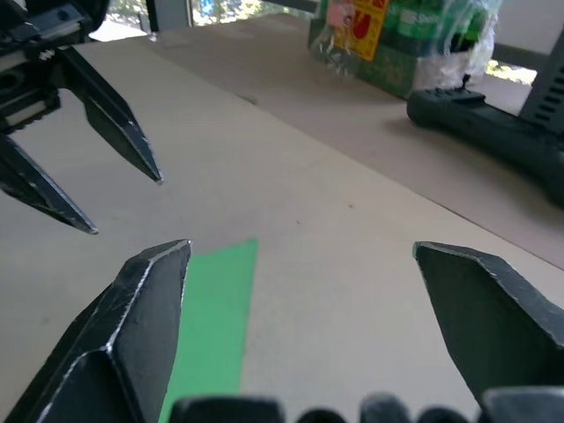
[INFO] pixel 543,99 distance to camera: 35.5cm
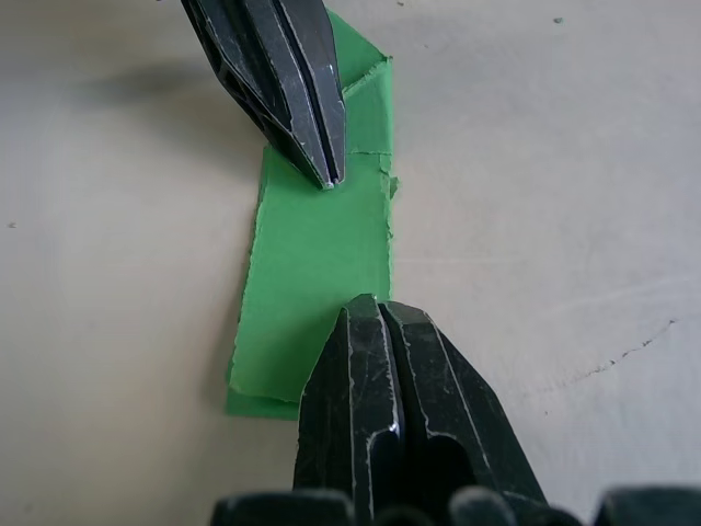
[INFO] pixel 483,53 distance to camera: 15.9cm
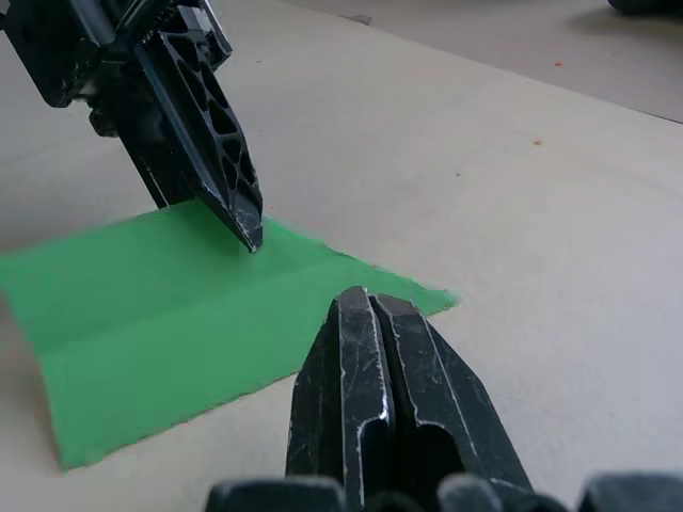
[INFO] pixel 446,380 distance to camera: 6.6cm
